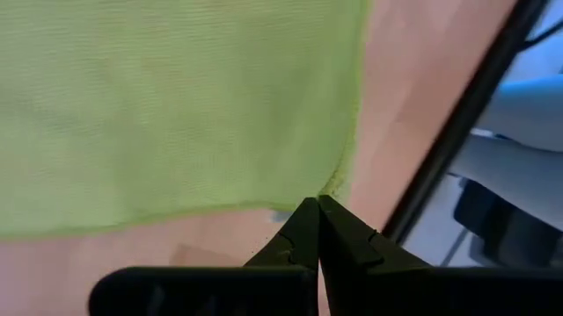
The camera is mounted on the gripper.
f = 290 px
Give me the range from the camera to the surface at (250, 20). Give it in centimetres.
13.3

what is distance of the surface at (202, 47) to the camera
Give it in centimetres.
12.8

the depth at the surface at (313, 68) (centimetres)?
15.3

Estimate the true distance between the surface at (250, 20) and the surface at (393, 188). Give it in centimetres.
15.0

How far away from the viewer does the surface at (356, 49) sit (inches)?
6.3

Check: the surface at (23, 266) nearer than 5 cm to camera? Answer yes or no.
No

